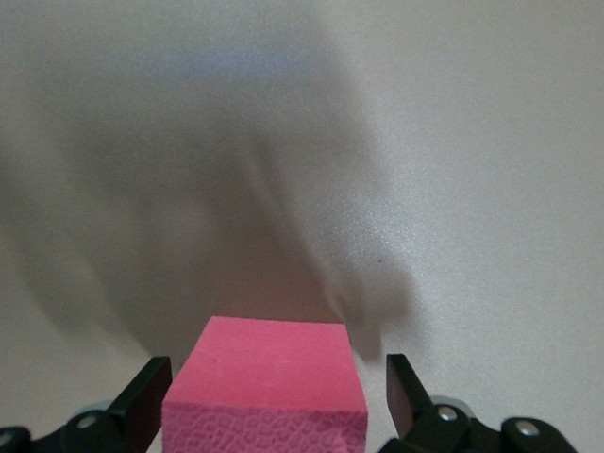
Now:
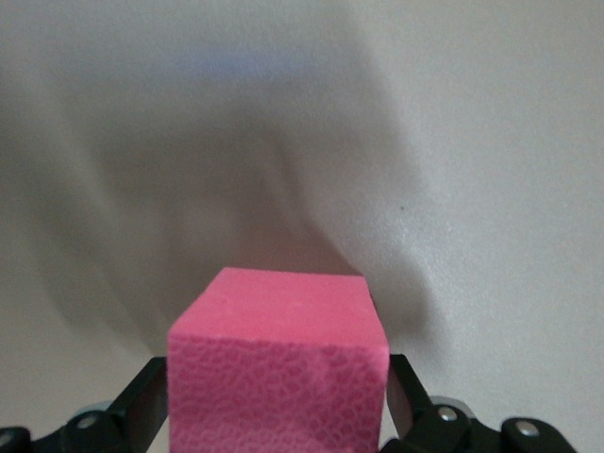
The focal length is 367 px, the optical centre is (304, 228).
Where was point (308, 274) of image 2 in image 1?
[291, 321]
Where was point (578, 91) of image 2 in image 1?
[536, 157]
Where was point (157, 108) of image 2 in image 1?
[146, 165]
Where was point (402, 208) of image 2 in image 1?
[379, 260]
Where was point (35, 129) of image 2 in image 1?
[24, 184]
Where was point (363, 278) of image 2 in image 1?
[344, 325]
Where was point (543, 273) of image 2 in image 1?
[507, 319]
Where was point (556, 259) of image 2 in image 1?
[518, 306]
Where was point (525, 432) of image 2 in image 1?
on the gripper
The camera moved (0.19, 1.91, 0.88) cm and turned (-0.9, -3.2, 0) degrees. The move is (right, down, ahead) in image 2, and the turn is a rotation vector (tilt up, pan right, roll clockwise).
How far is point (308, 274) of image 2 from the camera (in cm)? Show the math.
Same point in image 1: (291, 321)
Lens distortion: small
With the camera's turn undone = (291, 321) rotated by (0.9, 3.2, 0) degrees = (312, 315)
Parallax in y = 315 − 274 = 41 px
Pixels from centre = 315 − 228 = 87 px
Depth = (focal length × move down − pixels from centre × move ahead) ÷ parallax = (367 × 1.91 − 87 × 0.88) ÷ 41 = (700.97 − 76.56) ÷ 41 = 624.41 ÷ 41 = 15.2 cm
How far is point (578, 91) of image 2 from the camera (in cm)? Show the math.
Same point in image 1: (536, 157)
Lens distortion: small
With the camera's turn undone = (536, 157) rotated by (0.9, 3.2, 0) degrees = (567, 148)
Parallax in y = 148 − 91 = 57 px
Pixels from centre = 148 − 228 = -80 px
Depth = (focal length × move down − pixels from centre × move ahead) ÷ parallax = (367 × 1.91 − (-80) × 0.88) ÷ 57 = (700.97 − (-70.4)) ÷ 57 = 771.37 ÷ 57 = 13.5 cm
